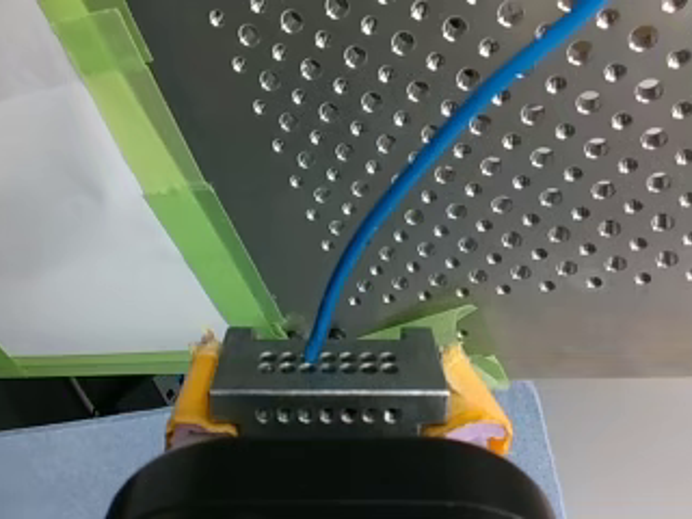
Looking at this photo, would you say the spot at pixel column 541, row 184 is nearer to the camera than the spot at pixel column 11, row 303? yes
From where the camera is, is the spot at pixel column 677, row 24 the more distant one compared to the spot at pixel column 210, row 271? no
Do you think the spot at pixel column 435, row 33 or the spot at pixel column 293, row 115 is closer to the camera? Reply in plain English. The spot at pixel column 435, row 33 is nearer.
depth from camera for the spot at pixel column 388, row 94
(Unit: centimeters) A rough figure will do. Reply in plain English. Close to 27 centimetres.
If you stretched a string from the spot at pixel column 435, row 33 straight to the spot at pixel column 541, row 184, how long would it be (centimeters)? A rough figure will do. Reply in plain English. It comes to 8 centimetres.
